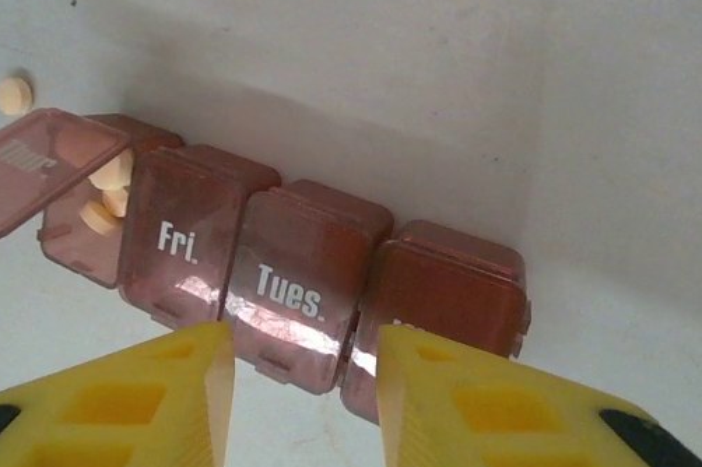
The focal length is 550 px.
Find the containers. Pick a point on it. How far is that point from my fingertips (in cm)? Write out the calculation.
Where the fingertips would meet: at (305, 348), depth ≈ 9.4 cm
Containers: at (273, 257), depth ≈ 11.1 cm
Forward = object depth − fingertip depth = 11.1 − 9.4 = 1.7 cm
Right of the fingertips ≈ -0.6 cm
Down from the fingertips ≈ -1.2 cm
Distance = √(forward² + right² + down²) = √(1.7² + (-0.6)² + (-1.2)²) = 2.2 cm
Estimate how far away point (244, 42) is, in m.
0.133
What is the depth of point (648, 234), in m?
0.104
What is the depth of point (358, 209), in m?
0.116
